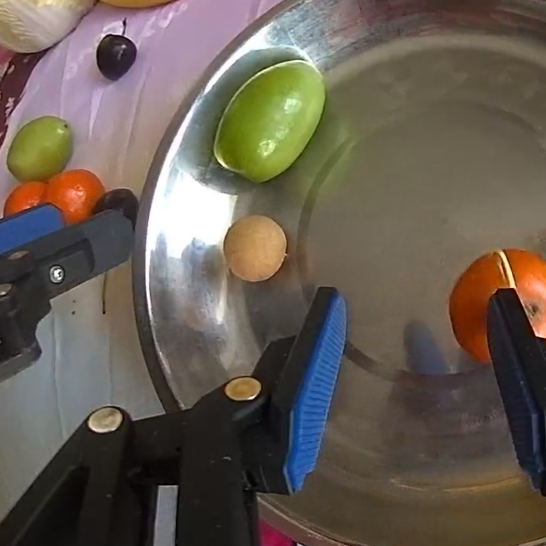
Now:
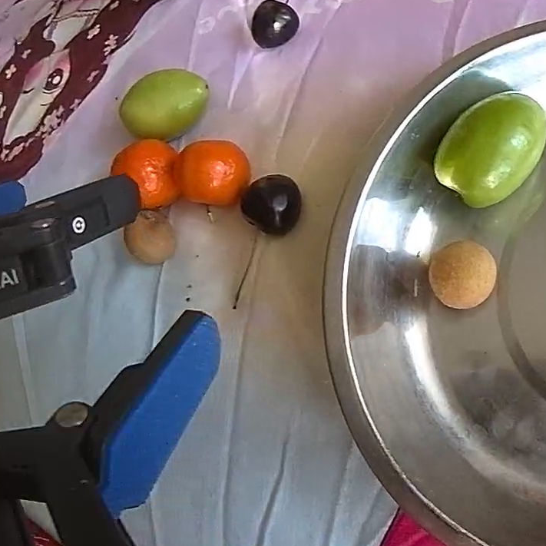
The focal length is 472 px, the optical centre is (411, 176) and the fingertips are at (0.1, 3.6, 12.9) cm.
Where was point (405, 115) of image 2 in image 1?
[187, 110]
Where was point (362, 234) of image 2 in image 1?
[162, 228]
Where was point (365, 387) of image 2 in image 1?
[175, 369]
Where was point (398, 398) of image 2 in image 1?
[211, 377]
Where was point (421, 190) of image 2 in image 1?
[220, 176]
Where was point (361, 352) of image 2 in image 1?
[168, 337]
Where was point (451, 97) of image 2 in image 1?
[229, 81]
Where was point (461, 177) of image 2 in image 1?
[231, 155]
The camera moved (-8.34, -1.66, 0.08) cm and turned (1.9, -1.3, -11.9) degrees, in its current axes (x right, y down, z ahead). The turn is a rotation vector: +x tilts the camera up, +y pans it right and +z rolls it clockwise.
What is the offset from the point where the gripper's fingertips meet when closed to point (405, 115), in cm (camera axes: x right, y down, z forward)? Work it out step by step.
Same point in image 1: (187, 110)
Lens distortion: too large to triangulate
Depth ≈ 19.1 cm
Right of the camera = (x - centre x) · depth / focal length = (405 - 411) · 19.1 / 472 = -0.2 cm
Down from the camera = (y - centre y) · depth / focal length = (115 - 176) · 19.1 / 472 = -2.5 cm
From the fingertips = (right, down, depth) - fingertips = (-0.2, -2.5, 19.1) - (0.1, 3.6, 12.9) = (-0.3, -6.1, 6.2) cm
Would the fingertips close on that exact spot? no
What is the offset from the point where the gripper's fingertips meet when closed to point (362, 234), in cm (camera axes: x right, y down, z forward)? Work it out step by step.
Same point in image 1: (162, 228)
Lens distortion: too large to triangulate
Depth ≈ 17.5 cm
Right of the camera = (x - centre x) · depth / focal length = (362 - 411) · 17.5 / 472 = -1.8 cm
Down from the camera = (y - centre y) · depth / focal length = (234 - 176) · 17.5 / 472 = 2.2 cm
From the fingertips = (right, down, depth) - fingertips = (-1.8, 2.2, 17.5) - (0.1, 3.6, 12.9) = (-1.9, -1.4, 4.6) cm
Would the fingertips close on that exact spot? no
